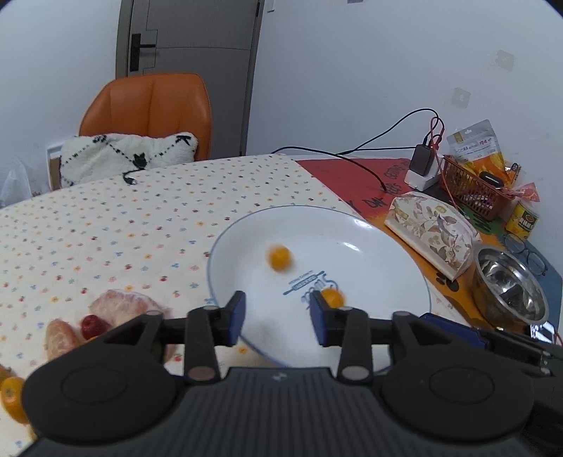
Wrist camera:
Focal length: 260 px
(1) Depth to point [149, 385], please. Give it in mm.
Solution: 50 millimetres
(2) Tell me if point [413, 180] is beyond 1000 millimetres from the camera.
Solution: no
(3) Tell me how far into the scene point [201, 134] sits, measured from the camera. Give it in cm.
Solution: 70.9 centimetres
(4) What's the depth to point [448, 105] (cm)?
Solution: 58.8 centimetres
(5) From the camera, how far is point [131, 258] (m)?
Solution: 0.249 metres
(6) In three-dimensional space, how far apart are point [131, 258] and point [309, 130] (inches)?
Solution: 44.1 inches
